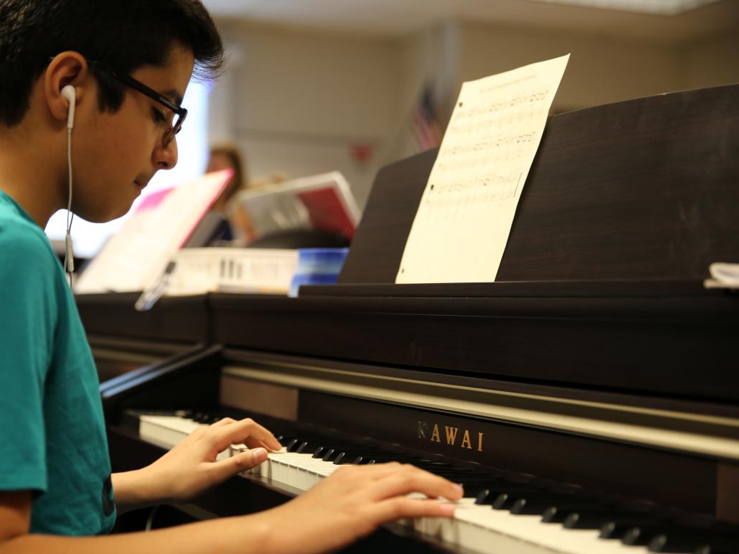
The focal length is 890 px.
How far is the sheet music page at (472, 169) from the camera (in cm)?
150.2
